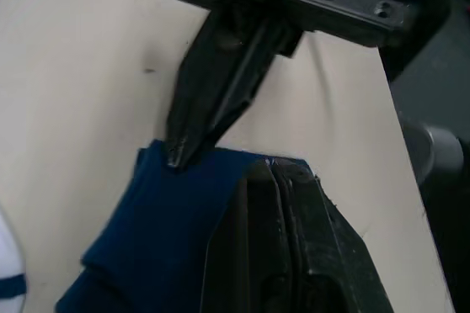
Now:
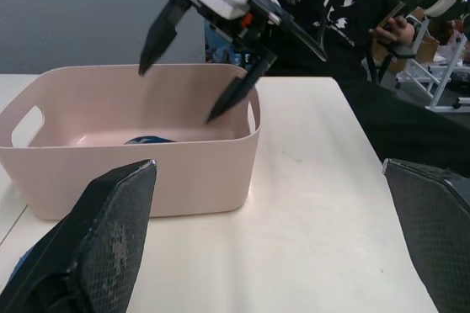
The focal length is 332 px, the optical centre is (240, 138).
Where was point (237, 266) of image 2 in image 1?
out of view
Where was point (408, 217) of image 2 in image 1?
on the gripper
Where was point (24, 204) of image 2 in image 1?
out of view
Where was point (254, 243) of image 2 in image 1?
out of view
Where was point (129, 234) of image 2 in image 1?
on the gripper
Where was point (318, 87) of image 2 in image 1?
out of view
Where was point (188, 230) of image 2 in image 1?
out of view
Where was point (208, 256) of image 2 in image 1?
out of view
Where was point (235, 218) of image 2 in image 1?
out of view
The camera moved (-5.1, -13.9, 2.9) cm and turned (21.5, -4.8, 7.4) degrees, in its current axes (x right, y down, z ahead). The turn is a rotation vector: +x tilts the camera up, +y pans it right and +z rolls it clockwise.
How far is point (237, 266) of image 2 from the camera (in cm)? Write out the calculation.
Match in image 1: out of view, so can't triangulate
Estimated depth ≈ 28.4 cm
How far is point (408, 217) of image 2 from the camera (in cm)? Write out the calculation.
Match in image 1: it moves with the camera, so can't triangulate
Estimated depth ≈ 8.6 cm
